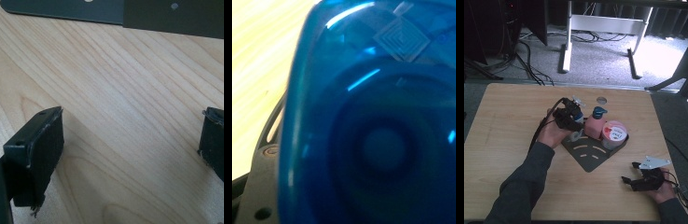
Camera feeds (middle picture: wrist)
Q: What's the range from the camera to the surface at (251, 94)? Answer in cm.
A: 24.7
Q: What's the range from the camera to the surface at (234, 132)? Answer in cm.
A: 23.1
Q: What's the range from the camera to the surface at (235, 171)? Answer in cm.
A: 21.8
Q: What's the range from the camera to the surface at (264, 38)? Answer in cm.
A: 27.3
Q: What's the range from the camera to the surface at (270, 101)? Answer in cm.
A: 24.4
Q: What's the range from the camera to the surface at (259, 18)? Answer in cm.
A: 28.5
